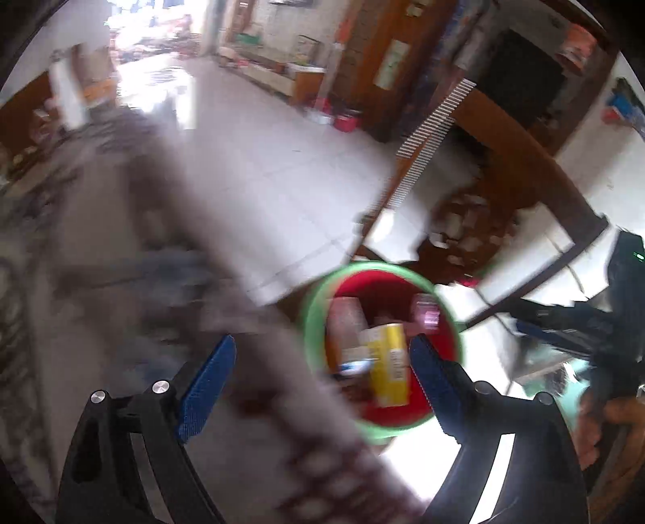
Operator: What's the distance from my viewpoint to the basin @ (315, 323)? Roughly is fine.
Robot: It's about 11 in away.
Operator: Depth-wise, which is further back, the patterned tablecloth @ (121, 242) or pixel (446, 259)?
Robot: Pixel (446, 259).
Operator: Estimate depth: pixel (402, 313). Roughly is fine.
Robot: Close to 16 in.
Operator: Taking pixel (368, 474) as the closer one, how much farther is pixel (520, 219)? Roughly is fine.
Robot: Just about 46 in.
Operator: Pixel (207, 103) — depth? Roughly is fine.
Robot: 68 in, roughly.
